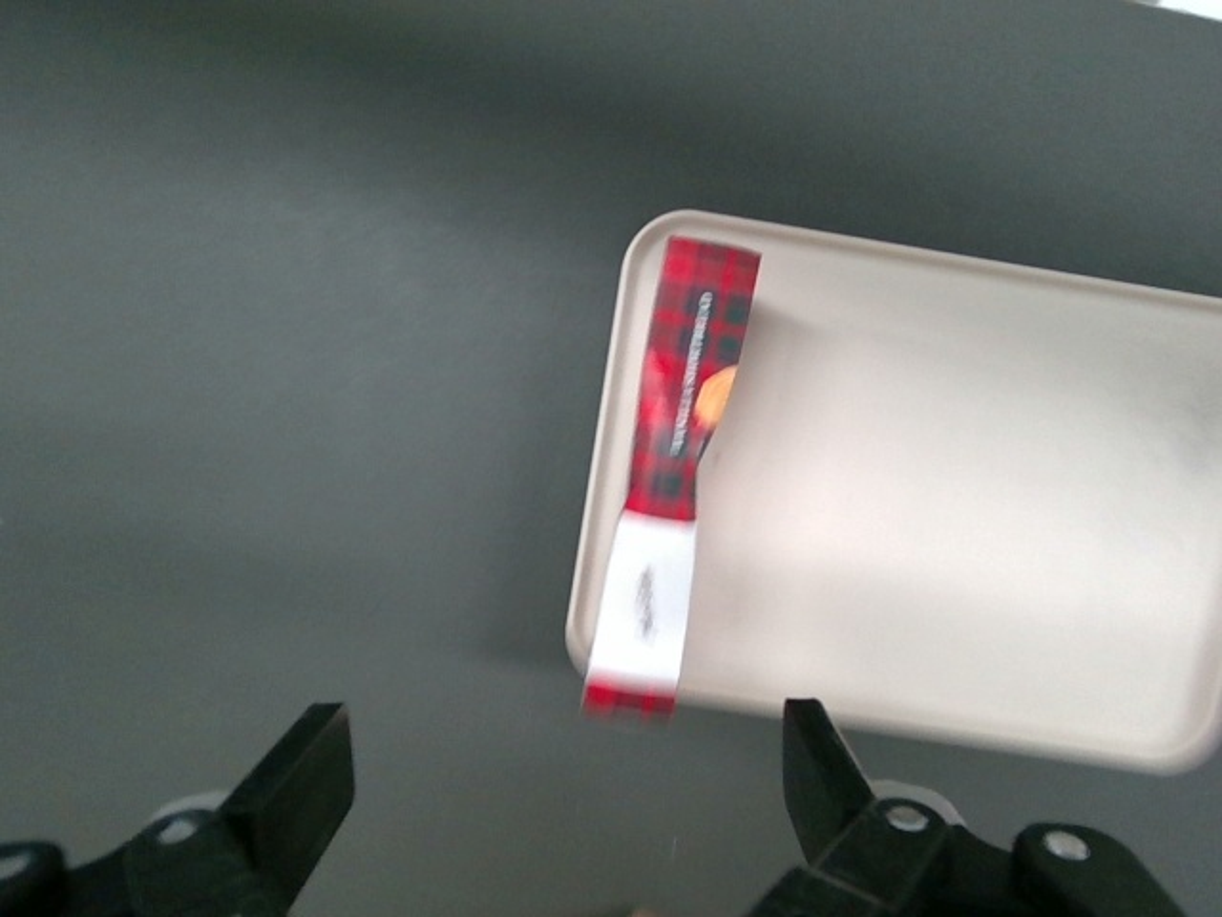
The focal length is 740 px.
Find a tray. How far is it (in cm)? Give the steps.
Position in the image: (953, 480)
Opposite edges: (888, 729), (940, 254)
Span in the image = sqrt((940 - 888)**2 + (729 - 254)**2) = 478 px
True span ~ 26.9 cm
Distance = focal length * true span / span in the image = 740 * 26.9 / 478 = 41.6 cm
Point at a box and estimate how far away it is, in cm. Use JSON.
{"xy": [673, 480], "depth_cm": 31.4}
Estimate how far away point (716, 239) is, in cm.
40.1
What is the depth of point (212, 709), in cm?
42.7
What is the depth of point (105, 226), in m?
0.403
